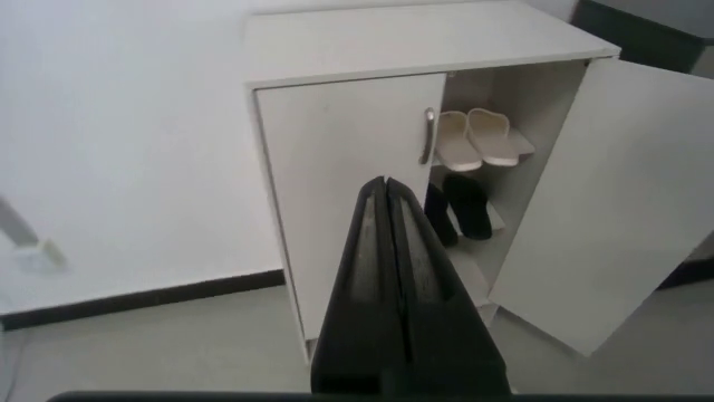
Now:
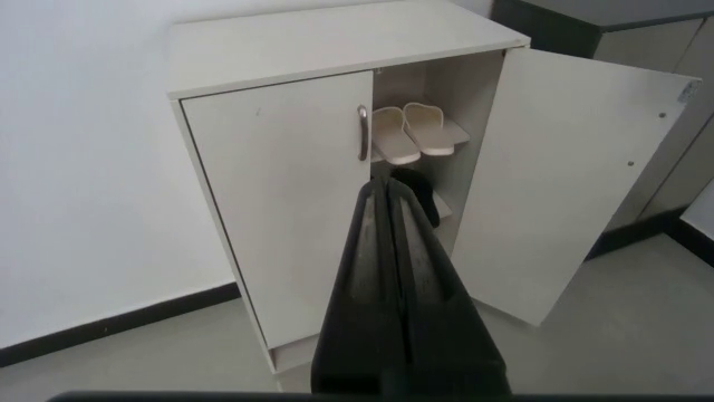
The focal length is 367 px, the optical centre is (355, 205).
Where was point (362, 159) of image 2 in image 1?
[422, 162]
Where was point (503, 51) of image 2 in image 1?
[587, 61]
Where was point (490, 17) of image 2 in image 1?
[573, 22]
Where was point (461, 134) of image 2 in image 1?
[526, 145]
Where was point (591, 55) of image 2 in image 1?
[688, 69]
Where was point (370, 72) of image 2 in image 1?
[443, 74]
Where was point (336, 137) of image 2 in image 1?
[399, 138]
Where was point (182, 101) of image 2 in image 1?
[256, 91]
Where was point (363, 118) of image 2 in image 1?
[429, 122]
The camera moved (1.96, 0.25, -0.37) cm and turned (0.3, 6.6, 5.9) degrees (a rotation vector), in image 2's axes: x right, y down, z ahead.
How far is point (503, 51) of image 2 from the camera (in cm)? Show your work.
In image 1: (587, 61)
Lens distortion: small
Without the rotation = (587, 61) rotated by (-0.3, -6.6, -5.9) degrees = (517, 52)
Parallax in x = 517 − 503 = 14 px
Pixels from centre = 517 − 355 = 162 px
Depth = (focal length × move right − pixels from centre × move ahead) / parallax = (367 × 1.96 − 162 × (-0.37)) / 14 = (719.32 − (-59.94)) / 14 = 779.26 / 14 = 55.7 cm
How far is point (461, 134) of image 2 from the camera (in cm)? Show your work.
In image 1: (526, 145)
Lens distortion: small
Without the rotation = (526, 145) rotated by (-0.3, -6.6, -5.9) degrees = (470, 135)
Parallax in x = 470 − 461 = 9 px, too small to triangulate
Depth ≈ 70.1 cm
